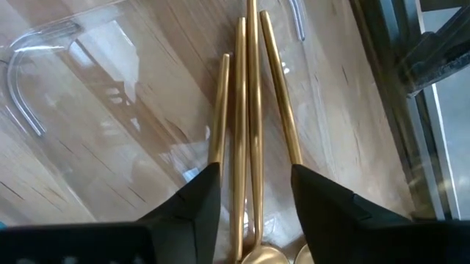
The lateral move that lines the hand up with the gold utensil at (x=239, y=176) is 0.01 m to the left.
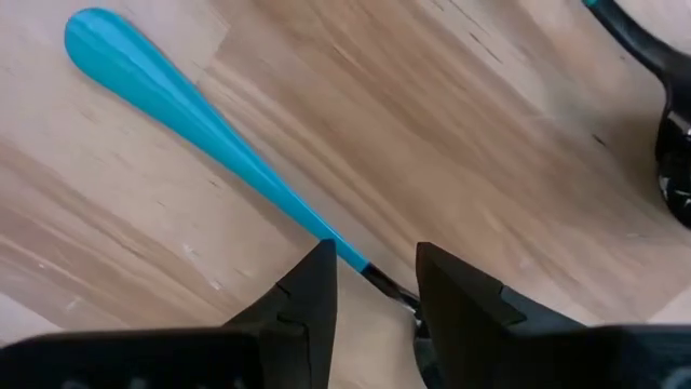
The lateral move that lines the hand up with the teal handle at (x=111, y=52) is 0.08 m to the left.
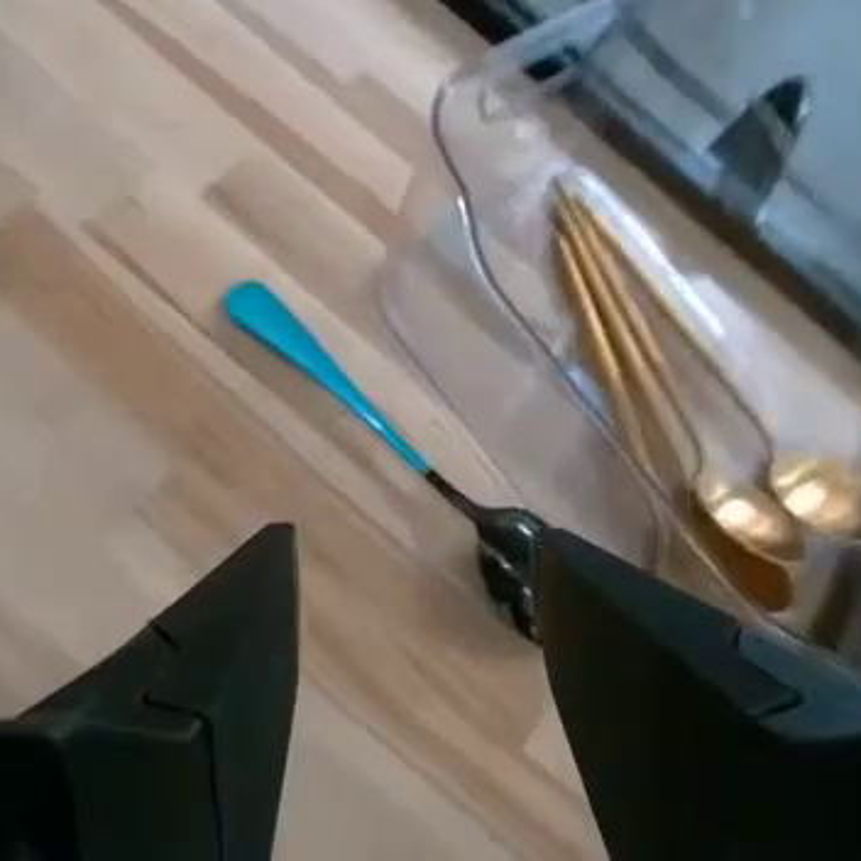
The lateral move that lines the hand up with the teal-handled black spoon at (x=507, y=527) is 0.05 m to the right.
